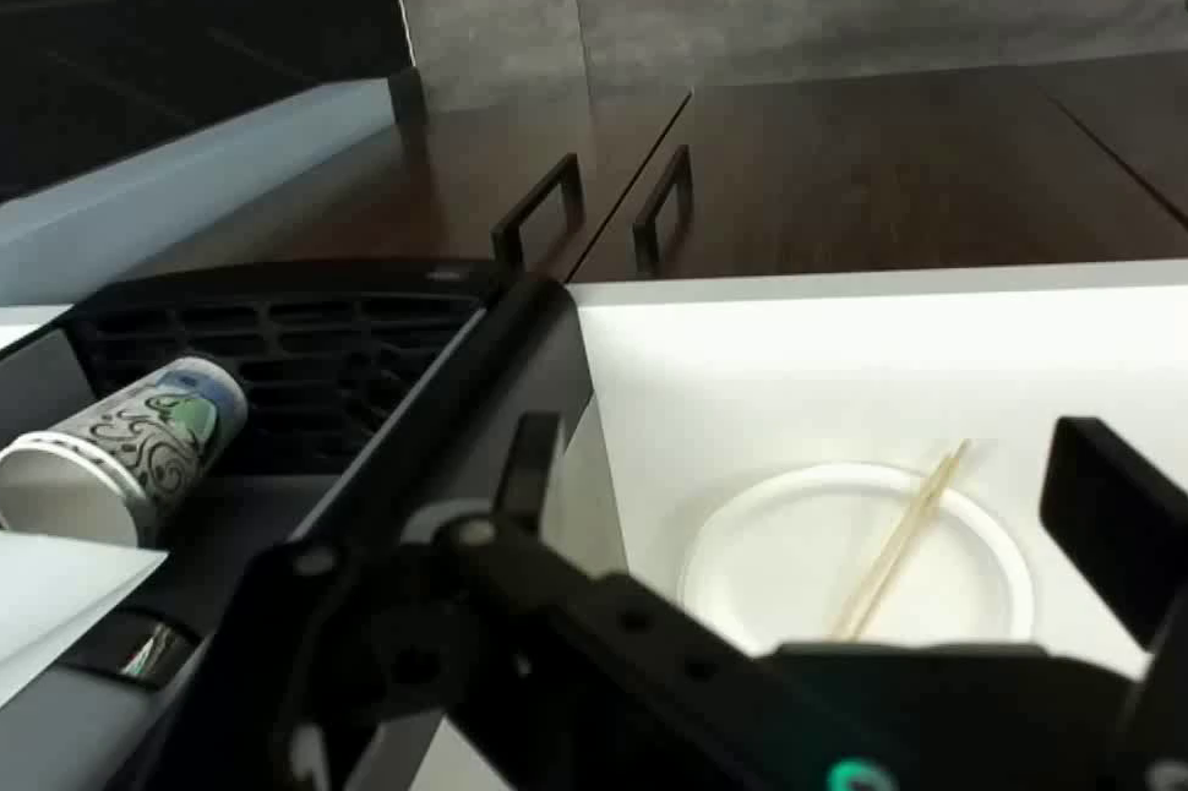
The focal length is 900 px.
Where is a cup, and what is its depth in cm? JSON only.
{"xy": [94, 476], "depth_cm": 46.3}
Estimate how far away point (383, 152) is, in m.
1.064
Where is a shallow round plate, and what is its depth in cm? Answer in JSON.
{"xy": [786, 544], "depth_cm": 60.3}
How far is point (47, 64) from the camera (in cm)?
127.8
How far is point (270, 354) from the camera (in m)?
0.566
